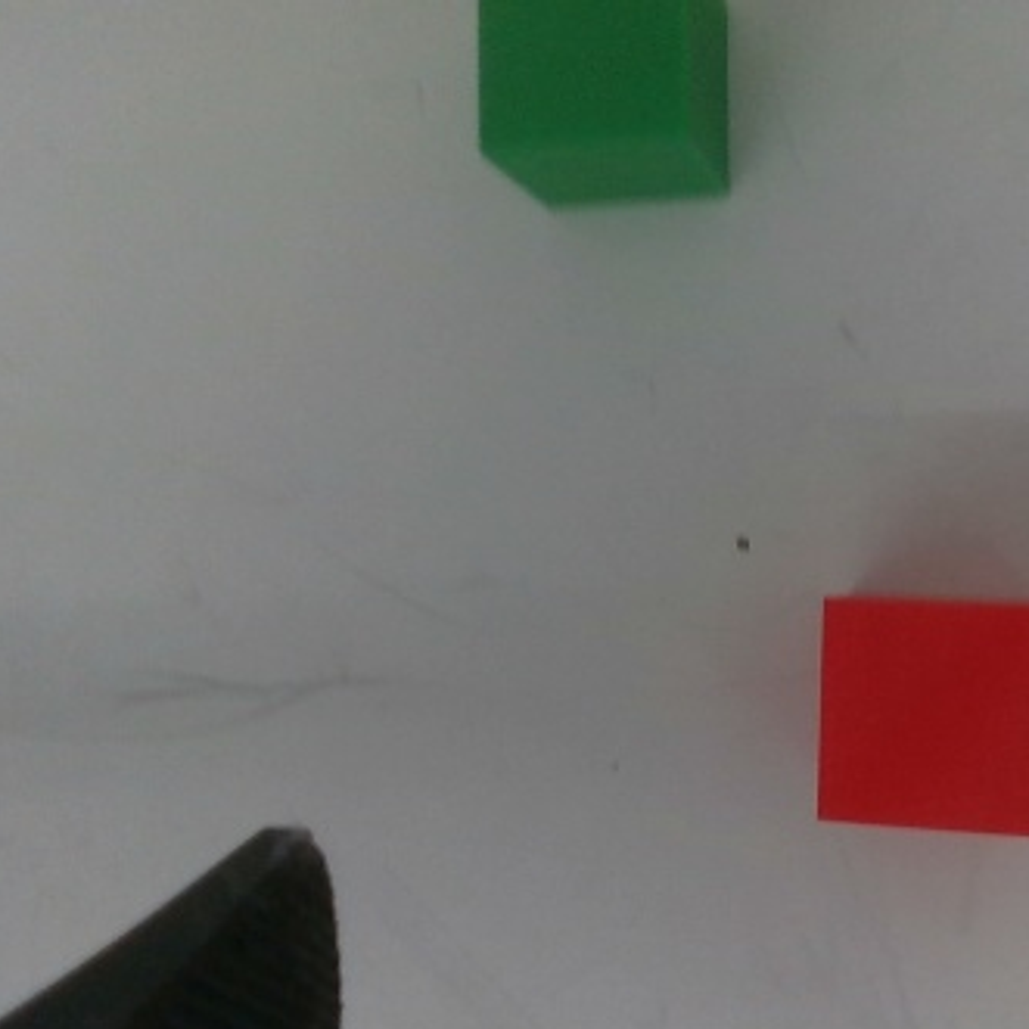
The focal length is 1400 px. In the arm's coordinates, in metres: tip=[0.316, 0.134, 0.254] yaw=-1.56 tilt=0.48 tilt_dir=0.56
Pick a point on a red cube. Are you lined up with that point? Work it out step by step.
Red cube: at (940, 713)
Where the gripper would land: (945, 754)
Error right in the picture: about -0.001 m
Error up in the picture: about 0.009 m
Picture right, in the arm's axes = (cos(yaw), sin(yaw)) = (cos(-1.56), sin(-1.56)) = (0.011, -1.000)
Picture up, in the arm's axes = (-sin(yaw), cos(yaw)) = (1.000, 0.011)
Move = error right * picture right + error up * picture up = -0.001 * (0.011, -1.000) + 0.009 * (1.000, 0.011) = (0.009, 0.001) m
New position = tip + move = (0.316, 0.134) + (0.009, 0.001) = (0.325, 0.135) m
Length of the move = sqrt(0.009^2 + 0.001^2) = 0.009 m
Lined up (within 0.02 m)? 0.009 < 0.02, so yes
